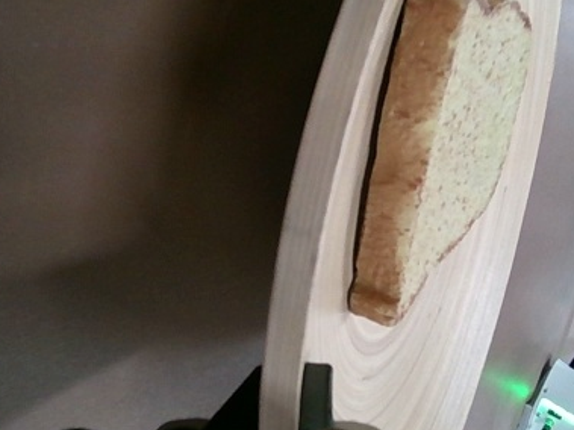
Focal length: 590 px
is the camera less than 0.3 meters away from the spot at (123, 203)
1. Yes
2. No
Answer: 1. Yes
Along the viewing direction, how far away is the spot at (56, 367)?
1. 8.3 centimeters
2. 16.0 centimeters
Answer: 2. 16.0 centimeters
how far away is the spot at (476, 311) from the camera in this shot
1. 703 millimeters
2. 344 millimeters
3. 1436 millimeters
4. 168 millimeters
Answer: 2. 344 millimeters
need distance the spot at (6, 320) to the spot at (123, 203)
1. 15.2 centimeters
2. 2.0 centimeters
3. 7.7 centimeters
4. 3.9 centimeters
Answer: 4. 3.9 centimeters
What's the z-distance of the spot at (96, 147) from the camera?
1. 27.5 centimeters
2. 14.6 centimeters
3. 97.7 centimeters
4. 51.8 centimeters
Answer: 2. 14.6 centimeters
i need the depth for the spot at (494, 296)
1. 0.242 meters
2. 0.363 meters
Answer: 2. 0.363 meters
